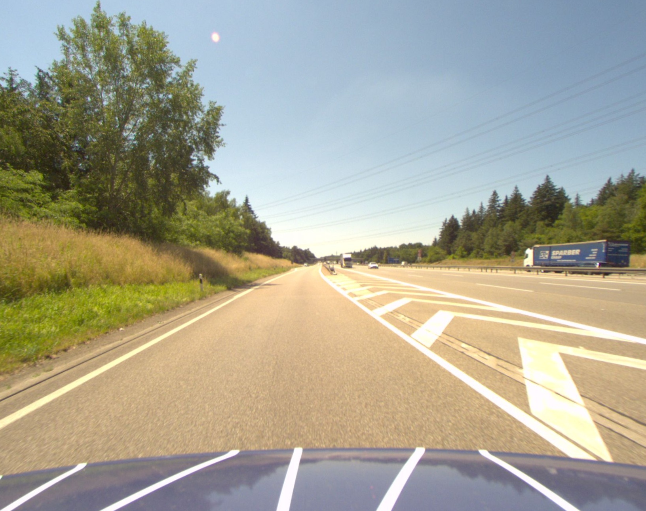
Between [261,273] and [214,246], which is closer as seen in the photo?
[261,273]

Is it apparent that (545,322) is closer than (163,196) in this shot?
Yes

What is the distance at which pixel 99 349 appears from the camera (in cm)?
699

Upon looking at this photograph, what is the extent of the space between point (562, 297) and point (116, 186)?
33.2m

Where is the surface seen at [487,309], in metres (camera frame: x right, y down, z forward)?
(5.75, 1.94, 13.18)

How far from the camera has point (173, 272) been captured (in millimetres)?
18204

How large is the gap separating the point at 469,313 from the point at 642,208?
85658 millimetres

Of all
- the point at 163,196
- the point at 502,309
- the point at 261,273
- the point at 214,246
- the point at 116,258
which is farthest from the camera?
the point at 214,246

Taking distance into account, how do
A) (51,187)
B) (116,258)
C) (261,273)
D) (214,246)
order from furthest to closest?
(214,246) > (261,273) > (51,187) > (116,258)

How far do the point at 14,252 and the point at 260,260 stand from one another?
1836 inches

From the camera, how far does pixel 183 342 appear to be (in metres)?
7.70

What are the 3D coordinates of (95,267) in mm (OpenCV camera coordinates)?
(-7693, 404, 11602)

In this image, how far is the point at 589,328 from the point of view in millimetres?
9261

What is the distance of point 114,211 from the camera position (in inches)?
1036

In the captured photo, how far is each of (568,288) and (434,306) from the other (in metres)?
12.2

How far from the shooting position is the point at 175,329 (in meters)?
9.13

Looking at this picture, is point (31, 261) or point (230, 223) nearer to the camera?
point (31, 261)

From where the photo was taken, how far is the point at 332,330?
9451 mm

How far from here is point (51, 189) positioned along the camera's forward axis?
1187 inches

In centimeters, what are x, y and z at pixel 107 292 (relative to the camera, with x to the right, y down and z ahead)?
(-704, 121, 1117)

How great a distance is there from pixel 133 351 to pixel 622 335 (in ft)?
34.5

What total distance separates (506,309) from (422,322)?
4613 mm

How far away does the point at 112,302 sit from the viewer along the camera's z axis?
1001cm
